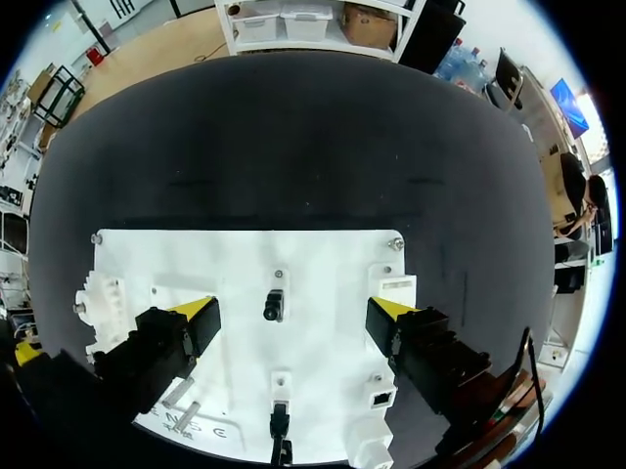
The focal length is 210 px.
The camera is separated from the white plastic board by 13.5 cm.
